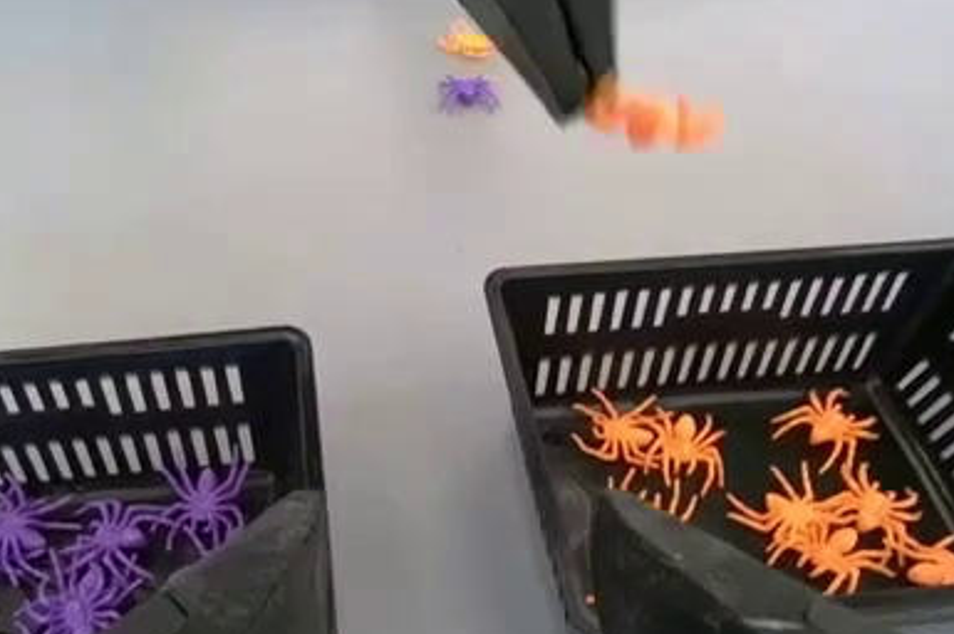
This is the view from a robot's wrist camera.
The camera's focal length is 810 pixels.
(1) Report the distance the purple spider near (467, 92) lies ahead of the fingertips along the gripper's heading. Report lengths in meters. Answer in JSON.
Solution: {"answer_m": 0.322}
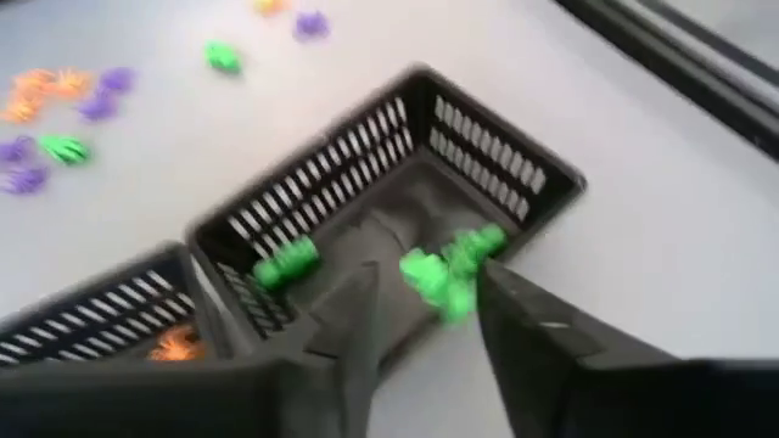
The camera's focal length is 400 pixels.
(2) Report the distance the purple spider near (26, 178) lies ahead of the fingertips along the gripper's heading. Report lengths in meters. Answer in JSON.
Solution: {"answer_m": 0.180}
